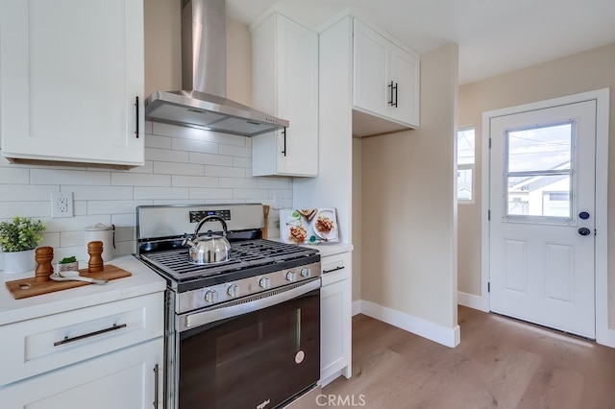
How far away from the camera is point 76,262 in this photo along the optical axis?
1.26 m

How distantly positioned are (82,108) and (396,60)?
2206mm

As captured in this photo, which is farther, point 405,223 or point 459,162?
point 459,162

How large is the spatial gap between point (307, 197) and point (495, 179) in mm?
2110

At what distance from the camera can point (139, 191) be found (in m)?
1.68

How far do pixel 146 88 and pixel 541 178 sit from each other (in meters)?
3.38

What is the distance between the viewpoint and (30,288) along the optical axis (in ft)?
3.42

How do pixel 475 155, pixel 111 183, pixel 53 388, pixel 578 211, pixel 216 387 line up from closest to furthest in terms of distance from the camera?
pixel 53 388, pixel 216 387, pixel 111 183, pixel 578 211, pixel 475 155

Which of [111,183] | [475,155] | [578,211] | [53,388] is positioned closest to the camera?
[53,388]

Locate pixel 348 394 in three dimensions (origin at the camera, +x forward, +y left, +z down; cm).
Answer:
(187, -26, 121)

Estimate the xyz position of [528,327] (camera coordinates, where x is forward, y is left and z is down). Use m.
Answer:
(2.80, -2.11, 1.18)

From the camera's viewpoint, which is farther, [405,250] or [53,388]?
[405,250]

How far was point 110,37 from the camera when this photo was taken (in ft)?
4.30

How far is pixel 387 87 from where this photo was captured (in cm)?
233

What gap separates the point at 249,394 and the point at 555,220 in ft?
9.87

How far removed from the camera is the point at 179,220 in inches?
69.1

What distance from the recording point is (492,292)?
3123mm

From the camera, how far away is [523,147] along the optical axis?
2.91m

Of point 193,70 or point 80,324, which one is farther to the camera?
point 193,70

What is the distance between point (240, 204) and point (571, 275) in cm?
298

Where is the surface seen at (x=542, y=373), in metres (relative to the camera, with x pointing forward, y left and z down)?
(2.07, -1.67, 1.20)

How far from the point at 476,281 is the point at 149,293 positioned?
328cm

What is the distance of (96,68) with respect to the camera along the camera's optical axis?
1.28 metres
